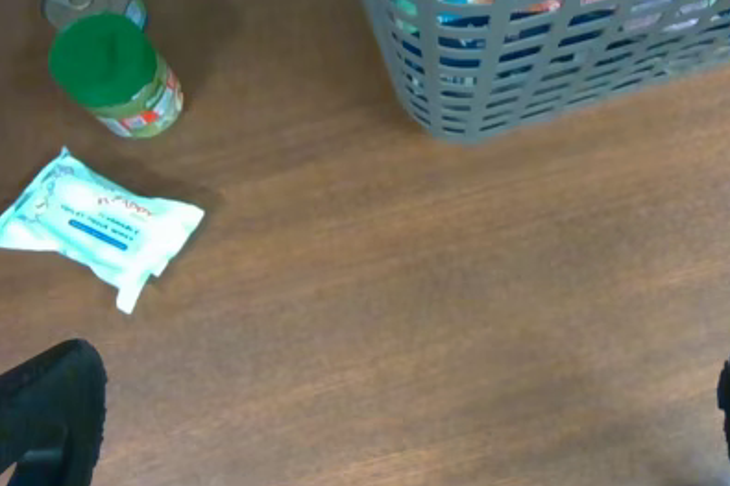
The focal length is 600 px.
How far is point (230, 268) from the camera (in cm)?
44.4
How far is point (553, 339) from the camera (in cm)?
42.9
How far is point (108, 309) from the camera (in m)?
0.431
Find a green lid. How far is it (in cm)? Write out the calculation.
Pixel: (102, 50)
Edge pixels: (66, 92), (138, 28)
Apparent span = √((138 − 66)² + (92 − 28)²) = 96 px
Actual span ≈ 6.5 cm
Distance = focal length × actual span / apparent span = 600 × 6.5 / 96 = 40.6 cm
